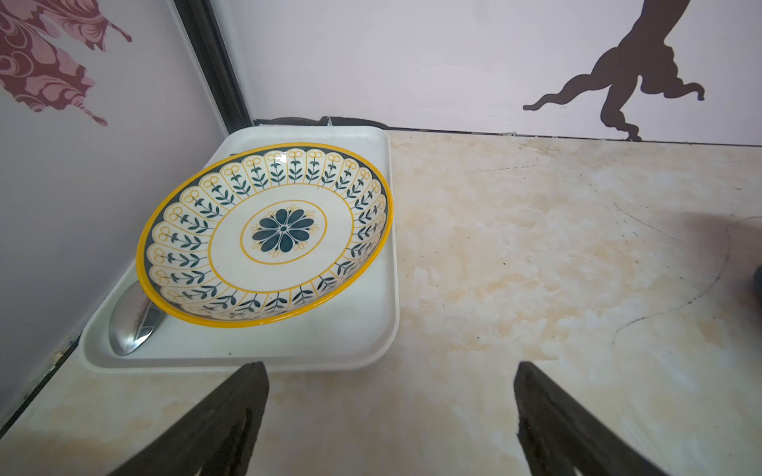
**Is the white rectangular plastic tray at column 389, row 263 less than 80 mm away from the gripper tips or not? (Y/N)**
N

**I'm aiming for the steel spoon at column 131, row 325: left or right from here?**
left

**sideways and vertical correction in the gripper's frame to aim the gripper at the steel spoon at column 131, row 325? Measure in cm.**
left 17.5 cm / down 5.2 cm

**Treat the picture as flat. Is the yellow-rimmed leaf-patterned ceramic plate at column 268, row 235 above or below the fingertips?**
above

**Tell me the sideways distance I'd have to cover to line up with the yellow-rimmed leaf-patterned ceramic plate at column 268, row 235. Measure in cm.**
left 10.4 cm

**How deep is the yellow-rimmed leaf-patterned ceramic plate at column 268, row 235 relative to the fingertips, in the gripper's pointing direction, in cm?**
15.0 cm

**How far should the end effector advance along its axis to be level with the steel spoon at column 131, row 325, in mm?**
74 mm

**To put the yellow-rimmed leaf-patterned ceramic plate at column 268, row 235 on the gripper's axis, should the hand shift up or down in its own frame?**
down

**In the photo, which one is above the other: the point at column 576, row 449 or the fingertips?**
the fingertips

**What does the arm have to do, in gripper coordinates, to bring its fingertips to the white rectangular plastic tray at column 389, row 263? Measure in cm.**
right 0.5 cm / down 4.1 cm / forward 13.0 cm

